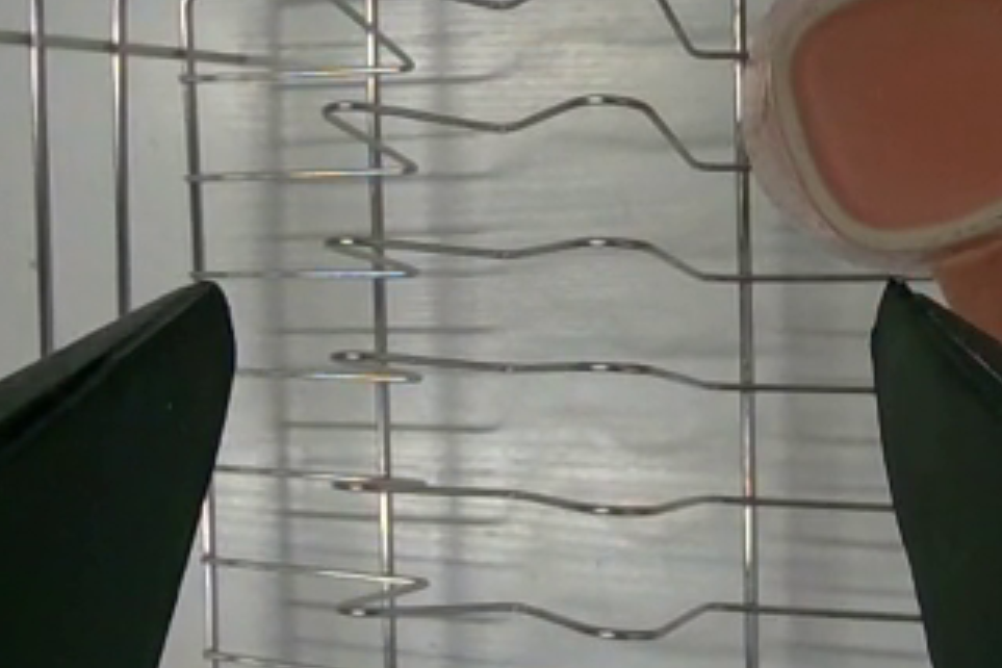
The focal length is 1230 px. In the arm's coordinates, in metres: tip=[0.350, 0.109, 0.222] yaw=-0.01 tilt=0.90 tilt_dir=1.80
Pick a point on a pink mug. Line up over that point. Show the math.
Pink mug: at (922, 76)
Where the gripper would land: (789, 225)
Gap right in the picture ≈ 0.042 m
Gap up in the picture ≈ 0.033 m
Picture right, in the arm's axes = (cos(yaw), sin(yaw)) = (cos(-0.01), sin(-0.01)) = (1.000, -0.010)
Picture up, in the arm's axes = (-sin(yaw), cos(yaw)) = (0.010, 1.000)
Move = gap right · picture right + gap up · picture up = 0.042 · (1.000, -0.010) + 0.033 · (0.010, 1.000) = (0.042, 0.033) m
Target = tip + move = (0.350, 0.109) + (0.042, 0.033) = (0.392, 0.142) m
Length of the move = √(0.042² + 0.033²) = 0.053 m
Lined up already (within 0.02 m)? 0.053 ≥ 0.02, so no
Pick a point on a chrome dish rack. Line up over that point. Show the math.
Chrome dish rack: at (554, 638)
Where the gripper would land: (789, 225)
Gap right in the picture ≈ -0.072 m
Gap up in the picture ≈ -0.128 m
Picture right, in the arm's axes = (cos(yaw), sin(yaw)) = (cos(-0.01), sin(-0.01)) = (1.000, -0.010)
Picture up, in the arm's axes = (-sin(yaw), cos(yaw)) = (0.010, 1.000)
Move = gap right · picture right + gap up · picture up = -0.072 · (1.000, -0.010) + (-0.128) · (0.010, 1.000) = (-0.073, -0.127) m
Target = tip + move = (0.350, 0.109) + (-0.073, -0.127) = (0.277, -0.018) m
Length of the move = √((-0.073)² + (-0.127)²) = 0.146 m
Lined up already (within 0.02 m)? 0.146 ≥ 0.02, so no
